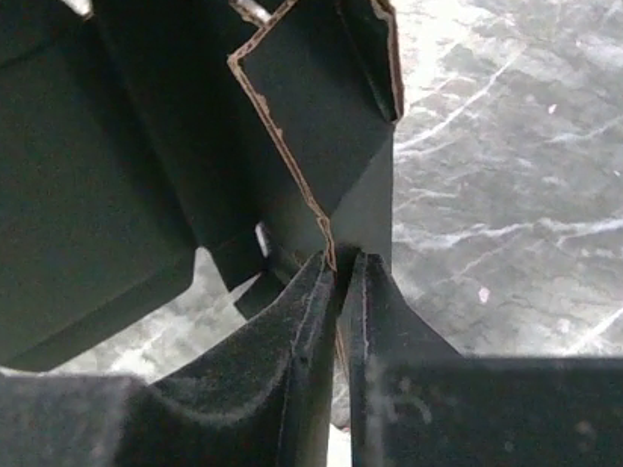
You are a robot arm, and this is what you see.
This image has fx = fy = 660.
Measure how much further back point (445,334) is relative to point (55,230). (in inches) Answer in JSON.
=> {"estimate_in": 2}
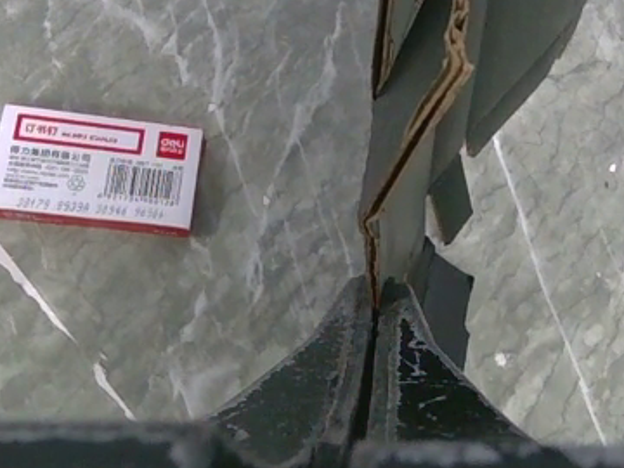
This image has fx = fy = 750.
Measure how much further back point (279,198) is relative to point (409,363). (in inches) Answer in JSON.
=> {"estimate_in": 8}
